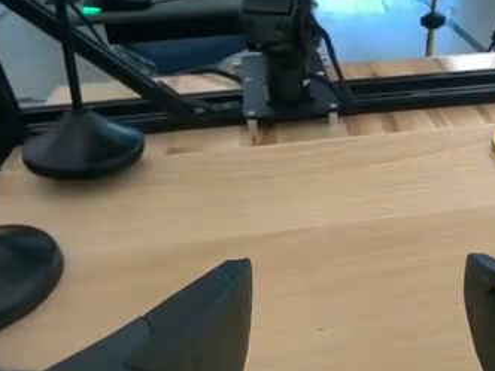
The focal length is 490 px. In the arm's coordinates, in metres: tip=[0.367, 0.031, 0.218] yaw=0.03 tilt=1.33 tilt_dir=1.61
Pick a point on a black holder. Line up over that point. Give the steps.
Black holder: pixel (88, 146)
Where the gripper would land: below the image
Error right in the image ≈ -0.156 m
Error up in the image ≈ 0.182 m
Image right, in the arm's axes = (cos(yaw), sin(yaw)) = (cos(0.03), sin(0.03)) = (1.000, 0.030)
Image up, in the arm's axes = (-sin(yaw), cos(yaw)) = (-0.030, 1.000)
Move = error right · image right + error up · image up = -0.156 · (1.000, 0.030) + 0.182 · (-0.030, 1.000) = (-0.161, 0.177) m
New position = tip + move = (0.367, 0.031) + (-0.161, 0.177) = (0.206, 0.208) m
Length of the move = √((-0.161)² + 0.177²) = 0.239 m
Already lined up (within 0.02 m)? 0.239 ≥ 0.02, so no
